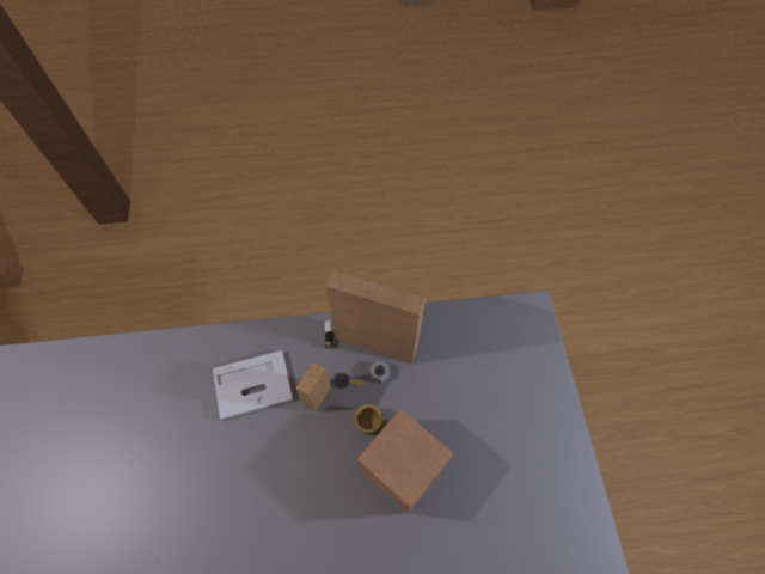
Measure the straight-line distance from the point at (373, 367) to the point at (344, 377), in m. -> 0.053 metres
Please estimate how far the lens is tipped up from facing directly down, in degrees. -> 28 deg
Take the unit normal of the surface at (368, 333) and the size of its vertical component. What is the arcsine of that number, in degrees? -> 0 deg
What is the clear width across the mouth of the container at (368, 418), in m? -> 0.037 metres
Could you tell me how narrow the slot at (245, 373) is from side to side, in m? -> 0.019 metres
